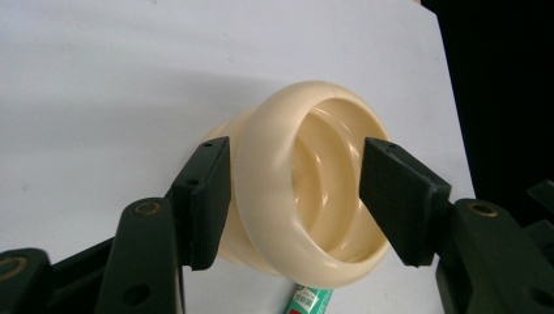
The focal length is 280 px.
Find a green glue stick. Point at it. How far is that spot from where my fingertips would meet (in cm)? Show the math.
Where the fingertips would meet: at (302, 162), depth ≈ 11.2 cm
Green glue stick: at (310, 298), depth ≈ 20.5 cm
Ahead = object depth - fingertip depth = 20.5 - 11.2 = 9.3 cm
Right of the fingertips ≈ 1.4 cm
Down from the fingertips ≈ 10.1 cm
Straight-line distance = √(ahead² + right² + down²) = √(9.3² + 1.4² + 10.1²) = 13.8 cm
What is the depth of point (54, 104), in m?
0.152
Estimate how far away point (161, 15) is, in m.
0.195
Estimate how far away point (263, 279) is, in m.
0.208
